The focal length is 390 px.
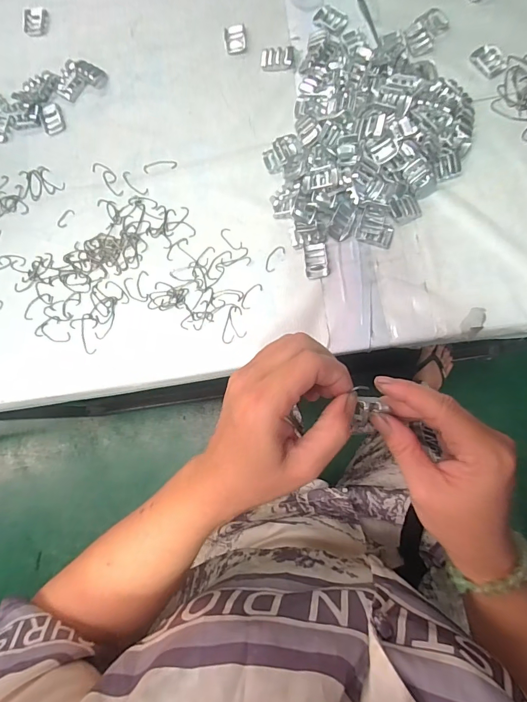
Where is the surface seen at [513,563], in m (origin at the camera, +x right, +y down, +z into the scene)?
(0.157, 0.133, 0.244)

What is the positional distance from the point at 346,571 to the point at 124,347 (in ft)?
1.037

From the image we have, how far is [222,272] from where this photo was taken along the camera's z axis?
0.440m

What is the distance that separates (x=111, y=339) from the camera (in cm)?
44.6

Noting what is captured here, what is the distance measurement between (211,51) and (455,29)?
0.937 feet

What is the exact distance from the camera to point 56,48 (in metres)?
0.507

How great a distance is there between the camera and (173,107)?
47.8 centimetres

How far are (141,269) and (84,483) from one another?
104.7 cm

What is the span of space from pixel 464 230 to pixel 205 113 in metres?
0.331

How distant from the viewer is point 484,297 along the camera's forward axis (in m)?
0.402

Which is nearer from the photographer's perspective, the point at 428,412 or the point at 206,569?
the point at 428,412

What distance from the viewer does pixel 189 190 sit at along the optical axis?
18.00 inches

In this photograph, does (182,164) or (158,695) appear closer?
(158,695)

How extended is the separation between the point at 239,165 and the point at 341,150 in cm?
11.8

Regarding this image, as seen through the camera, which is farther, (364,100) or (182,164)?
(182,164)

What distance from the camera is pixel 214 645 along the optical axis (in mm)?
204

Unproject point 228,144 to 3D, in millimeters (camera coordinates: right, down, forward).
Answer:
(-41, -246, 461)

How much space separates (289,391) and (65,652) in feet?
0.701

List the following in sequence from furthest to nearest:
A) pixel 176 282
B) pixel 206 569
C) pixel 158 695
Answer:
1. pixel 176 282
2. pixel 206 569
3. pixel 158 695

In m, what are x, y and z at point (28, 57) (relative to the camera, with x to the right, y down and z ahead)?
(-0.309, -0.386, 0.511)

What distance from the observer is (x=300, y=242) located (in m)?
0.427

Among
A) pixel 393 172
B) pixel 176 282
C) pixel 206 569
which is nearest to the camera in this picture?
pixel 206 569

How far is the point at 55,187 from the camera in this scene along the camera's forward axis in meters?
0.479
